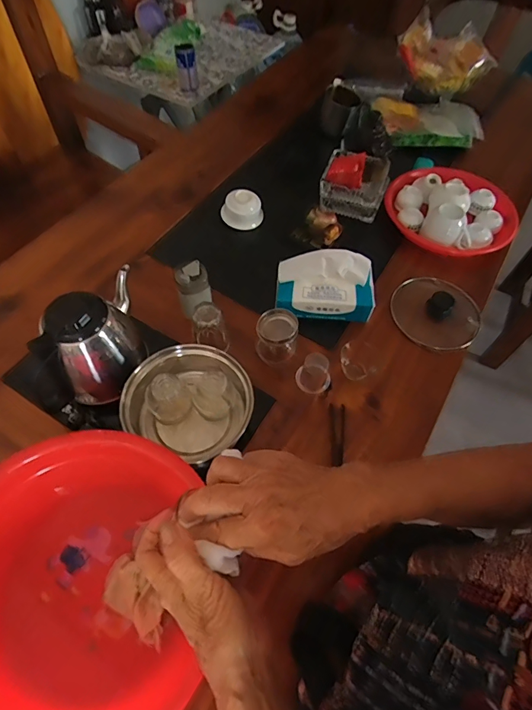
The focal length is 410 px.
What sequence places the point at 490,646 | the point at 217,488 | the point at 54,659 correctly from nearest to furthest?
the point at 490,646 < the point at 217,488 < the point at 54,659

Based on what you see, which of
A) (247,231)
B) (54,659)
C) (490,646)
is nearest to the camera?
(490,646)

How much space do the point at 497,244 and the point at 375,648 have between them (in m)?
0.74

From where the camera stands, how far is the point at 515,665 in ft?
0.67

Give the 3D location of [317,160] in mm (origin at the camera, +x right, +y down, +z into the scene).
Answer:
(115, -430, 911)

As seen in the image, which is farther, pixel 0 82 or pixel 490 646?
pixel 0 82

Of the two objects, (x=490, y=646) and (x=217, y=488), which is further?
(x=217, y=488)

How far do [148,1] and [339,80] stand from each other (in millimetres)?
923

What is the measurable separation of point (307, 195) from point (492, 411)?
1.06 meters

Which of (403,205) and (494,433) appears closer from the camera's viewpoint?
(403,205)

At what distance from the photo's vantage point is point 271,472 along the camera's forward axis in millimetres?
319

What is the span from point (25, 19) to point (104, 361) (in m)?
1.19

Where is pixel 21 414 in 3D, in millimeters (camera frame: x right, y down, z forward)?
(-354, 86, 595)

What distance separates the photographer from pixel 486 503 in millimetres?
317

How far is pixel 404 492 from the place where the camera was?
0.999 ft

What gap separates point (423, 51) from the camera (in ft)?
3.22

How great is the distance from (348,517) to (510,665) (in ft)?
0.38

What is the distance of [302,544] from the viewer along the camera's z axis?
29.2cm

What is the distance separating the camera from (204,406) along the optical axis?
550 millimetres

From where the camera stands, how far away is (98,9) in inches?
57.06

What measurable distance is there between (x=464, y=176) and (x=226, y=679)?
0.92 metres

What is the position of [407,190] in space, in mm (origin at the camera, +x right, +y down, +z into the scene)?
(280, -326, 816)

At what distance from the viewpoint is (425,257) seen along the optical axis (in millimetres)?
783
